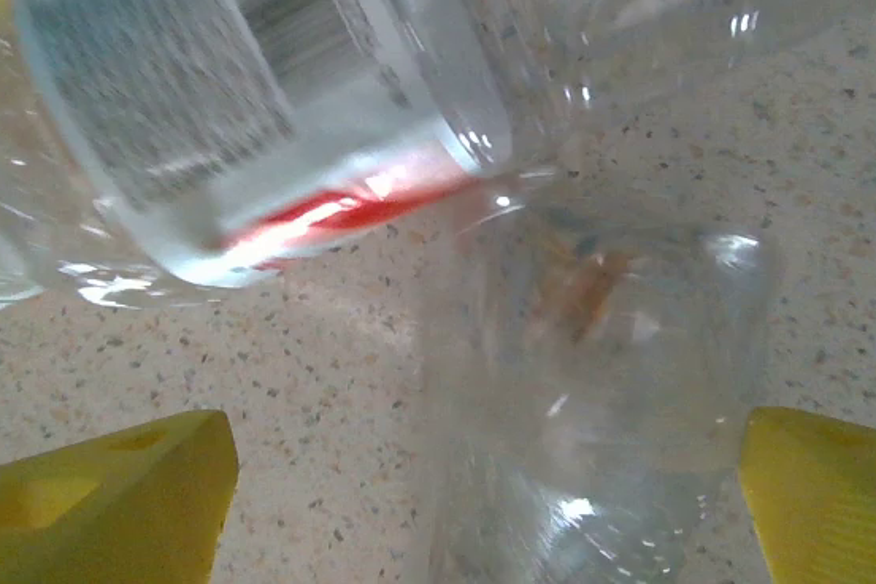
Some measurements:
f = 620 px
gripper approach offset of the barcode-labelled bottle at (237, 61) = 8 millimeters
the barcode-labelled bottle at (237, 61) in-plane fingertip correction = Left 31 millimeters / up 55 millimeters
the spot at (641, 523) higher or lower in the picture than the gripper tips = Lower
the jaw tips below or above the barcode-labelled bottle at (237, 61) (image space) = Below
